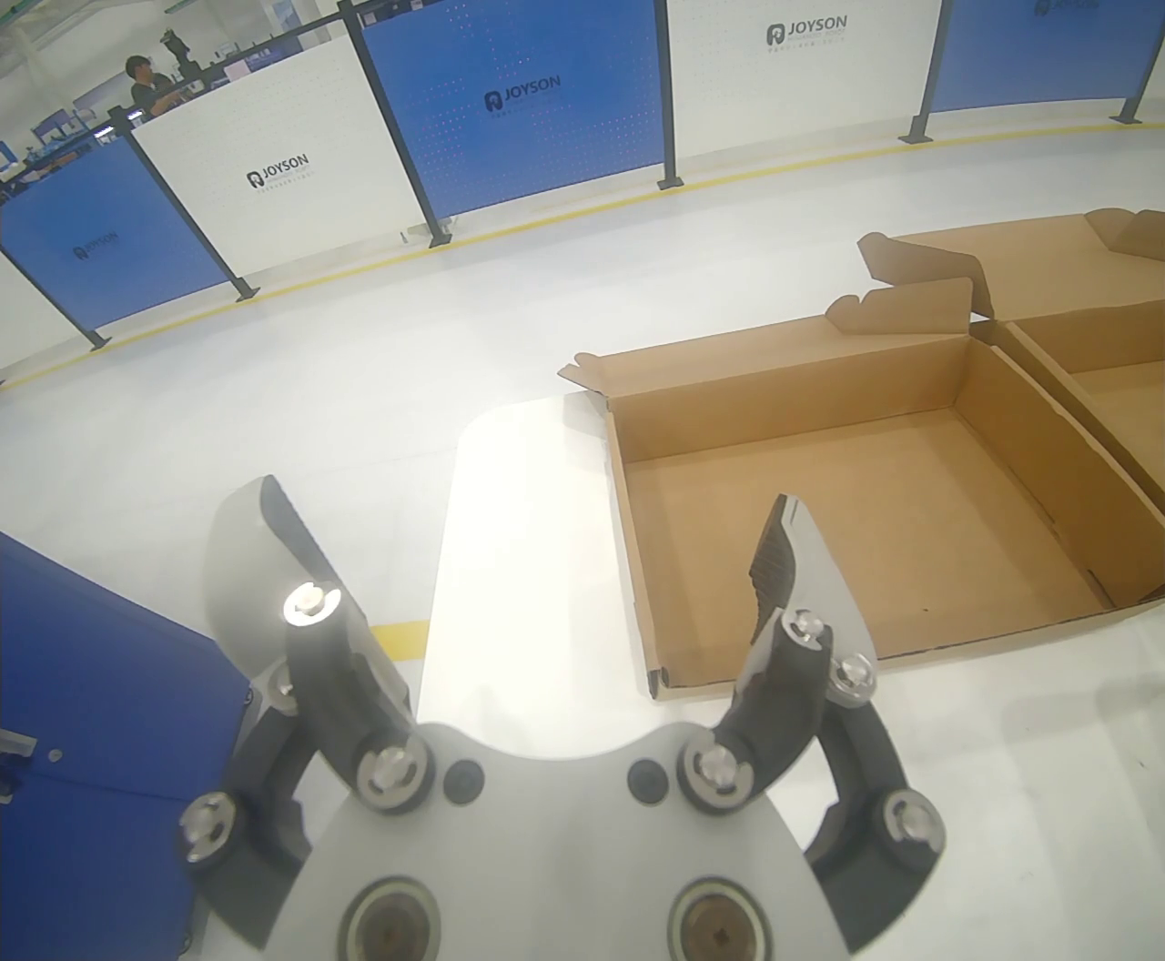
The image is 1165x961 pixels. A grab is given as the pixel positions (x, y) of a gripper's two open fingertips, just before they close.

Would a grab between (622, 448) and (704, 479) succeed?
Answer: No

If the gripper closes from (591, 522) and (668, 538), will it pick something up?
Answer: Yes

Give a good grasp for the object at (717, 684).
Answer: [[611, 541], [649, 532]]

